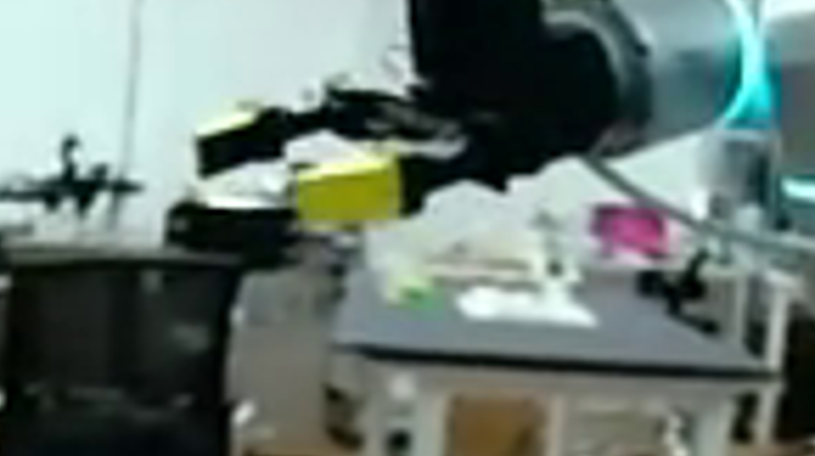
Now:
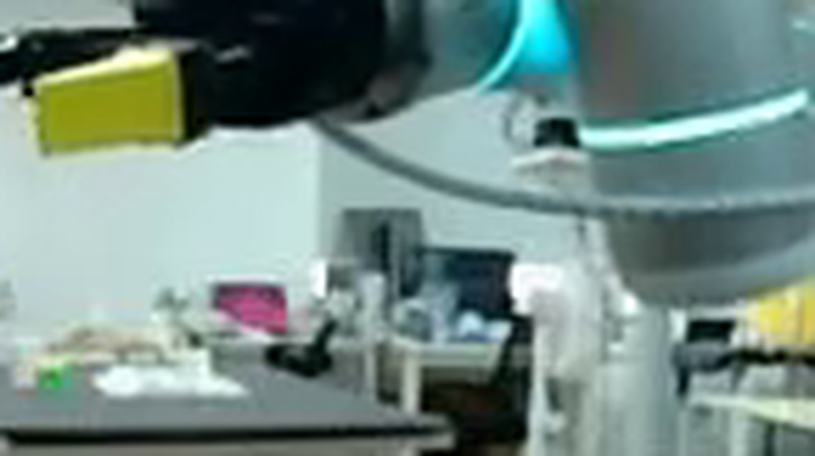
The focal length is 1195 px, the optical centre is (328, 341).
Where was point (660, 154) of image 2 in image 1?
out of view
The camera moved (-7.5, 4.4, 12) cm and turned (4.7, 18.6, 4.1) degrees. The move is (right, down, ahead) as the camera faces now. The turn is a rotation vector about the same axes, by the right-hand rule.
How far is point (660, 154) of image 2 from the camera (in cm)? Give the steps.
In image 1: out of view, so can't triangulate
Depth by eye ≈ 46.6 cm
